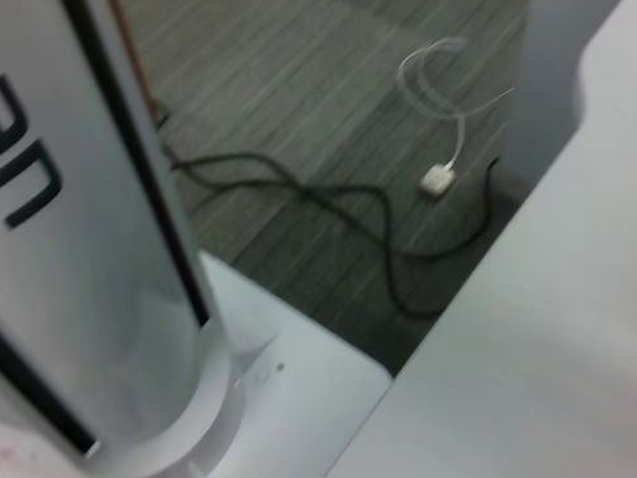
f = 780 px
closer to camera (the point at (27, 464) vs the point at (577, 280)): point at (577, 280)
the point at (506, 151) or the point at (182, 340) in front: point at (182, 340)
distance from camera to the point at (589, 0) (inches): 36.9
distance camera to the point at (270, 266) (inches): 50.6
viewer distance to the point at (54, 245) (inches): 20.0
